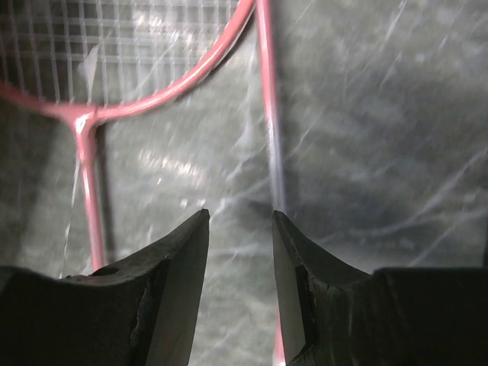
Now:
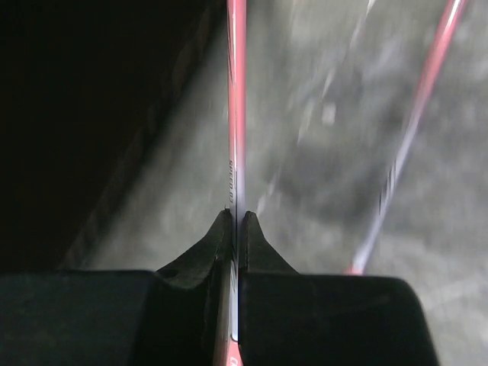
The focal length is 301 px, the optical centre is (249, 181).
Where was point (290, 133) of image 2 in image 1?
hidden
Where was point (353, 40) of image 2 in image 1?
[64, 253]
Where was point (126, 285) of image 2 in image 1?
on the gripper
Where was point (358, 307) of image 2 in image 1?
on the gripper
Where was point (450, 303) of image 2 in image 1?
out of view
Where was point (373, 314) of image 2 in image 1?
on the gripper
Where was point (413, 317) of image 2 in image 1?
on the gripper
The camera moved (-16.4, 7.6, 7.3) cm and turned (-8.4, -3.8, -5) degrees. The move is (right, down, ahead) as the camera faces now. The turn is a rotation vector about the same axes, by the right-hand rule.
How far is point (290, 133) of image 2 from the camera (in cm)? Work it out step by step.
Match in image 1: hidden, so can't triangulate
Estimated depth ≈ 16.7 cm
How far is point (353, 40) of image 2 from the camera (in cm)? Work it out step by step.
Match in image 1: (64, 253)
Lens distortion: small
Corrected for the turn = (64, 253) rotated by (8.4, 3.8, 5) degrees = (90, 191)
Disparity in x = 90 − 353 = -263 px
Pixels from centre = 90 − 249 = -159 px
Depth = (focal length × move right − pixels from centre × move ahead) / disparity = (301 × (-16.4) − (-159) × 7.3) / (-263) = (-4936.4 − (-1160.7)) / (-263) = -3775.7 / (-263) = 14.4 cm
